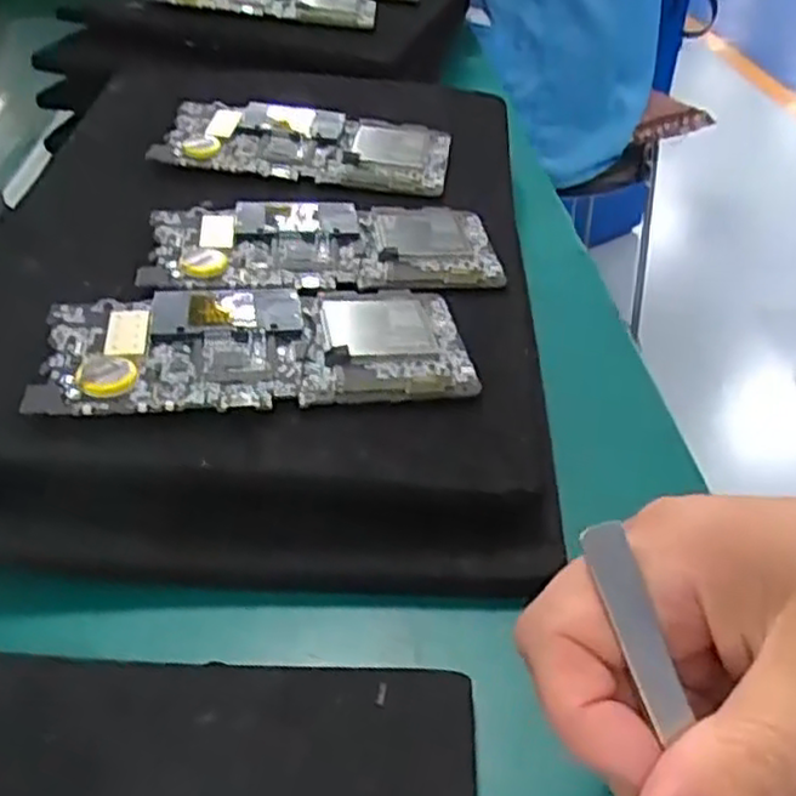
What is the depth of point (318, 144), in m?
0.459
